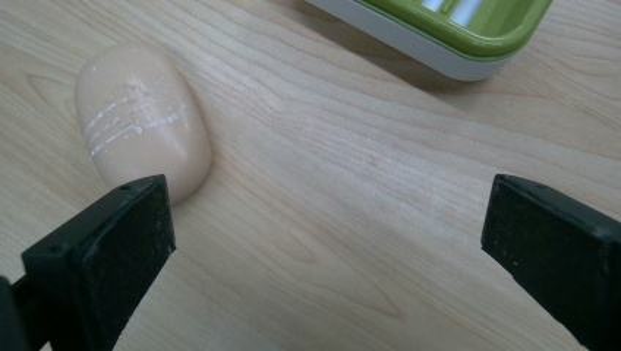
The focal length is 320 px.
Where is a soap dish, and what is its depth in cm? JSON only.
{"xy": [453, 28], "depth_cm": 13.8}
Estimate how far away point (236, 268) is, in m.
0.158
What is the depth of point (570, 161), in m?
0.155
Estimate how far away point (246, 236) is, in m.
0.161
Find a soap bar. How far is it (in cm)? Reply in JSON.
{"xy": [142, 132], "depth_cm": 14.8}
